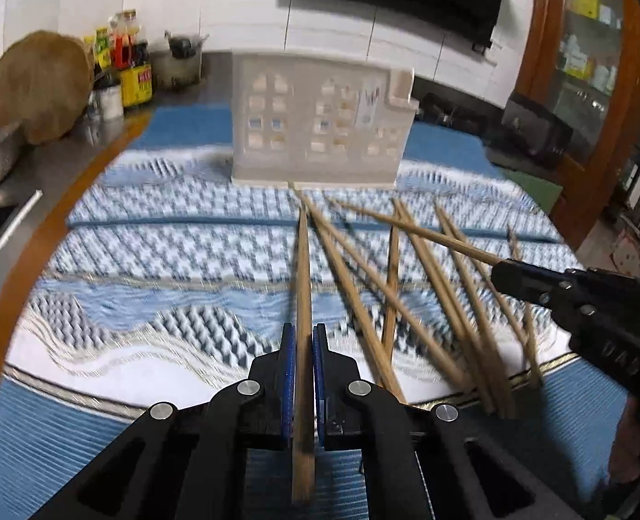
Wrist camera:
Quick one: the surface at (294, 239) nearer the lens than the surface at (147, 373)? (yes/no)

no

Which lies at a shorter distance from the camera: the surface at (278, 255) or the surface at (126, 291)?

the surface at (126, 291)

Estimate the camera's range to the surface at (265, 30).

77.5 cm

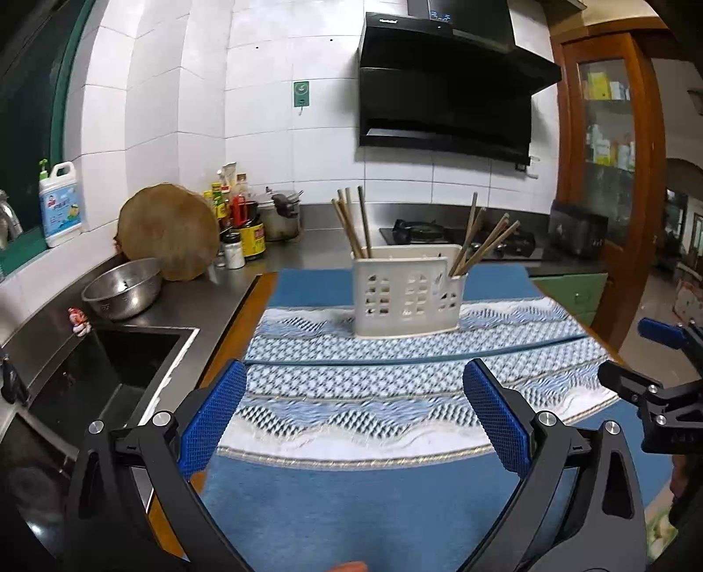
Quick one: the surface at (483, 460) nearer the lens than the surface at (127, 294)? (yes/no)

yes

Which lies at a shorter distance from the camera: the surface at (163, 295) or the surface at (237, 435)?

the surface at (237, 435)

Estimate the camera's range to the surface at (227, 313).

56.4 cm

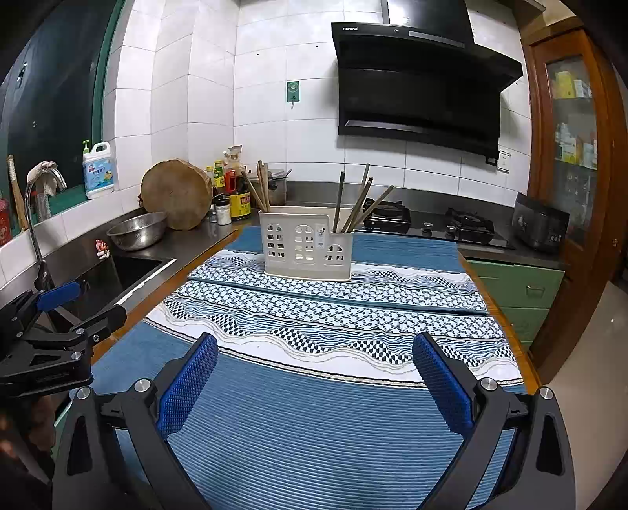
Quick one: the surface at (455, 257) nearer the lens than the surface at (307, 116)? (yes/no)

yes

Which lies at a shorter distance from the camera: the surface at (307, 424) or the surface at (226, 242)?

the surface at (307, 424)

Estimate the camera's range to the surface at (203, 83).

83.7 cm

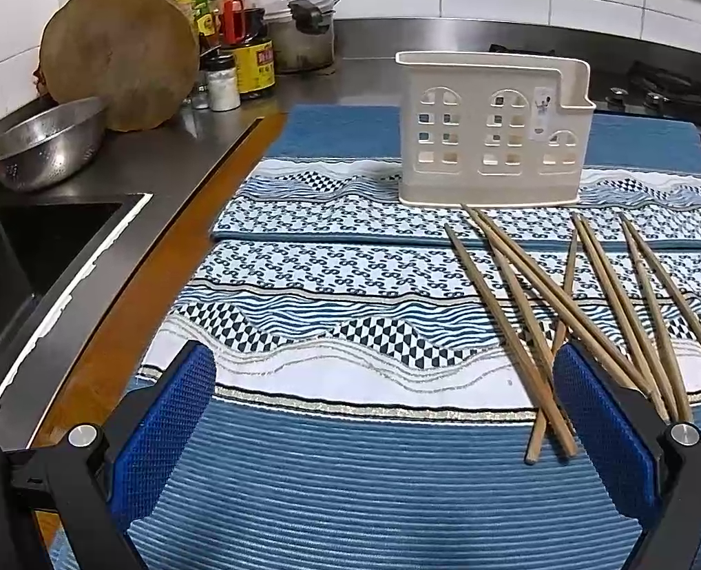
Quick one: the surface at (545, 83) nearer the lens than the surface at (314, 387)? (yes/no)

no

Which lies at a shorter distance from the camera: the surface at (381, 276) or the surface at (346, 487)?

the surface at (346, 487)

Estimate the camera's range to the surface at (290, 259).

36.4 cm

